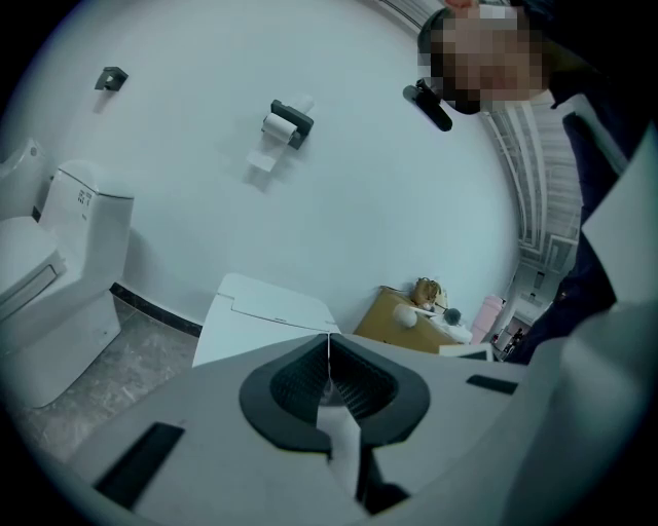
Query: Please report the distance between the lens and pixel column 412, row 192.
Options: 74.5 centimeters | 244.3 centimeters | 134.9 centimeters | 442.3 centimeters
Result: 74.5 centimeters
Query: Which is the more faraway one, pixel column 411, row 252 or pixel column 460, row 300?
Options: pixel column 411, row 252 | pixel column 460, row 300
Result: pixel column 460, row 300
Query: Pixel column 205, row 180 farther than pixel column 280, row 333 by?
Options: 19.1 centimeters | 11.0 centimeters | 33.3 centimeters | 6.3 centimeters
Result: 11.0 centimeters
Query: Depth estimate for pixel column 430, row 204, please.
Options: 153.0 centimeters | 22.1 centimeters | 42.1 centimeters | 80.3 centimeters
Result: 80.3 centimeters
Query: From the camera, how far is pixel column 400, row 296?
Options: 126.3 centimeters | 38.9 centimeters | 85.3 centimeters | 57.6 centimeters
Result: 85.3 centimeters
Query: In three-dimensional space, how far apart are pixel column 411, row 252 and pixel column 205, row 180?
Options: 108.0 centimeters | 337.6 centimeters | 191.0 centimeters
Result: 108.0 centimeters
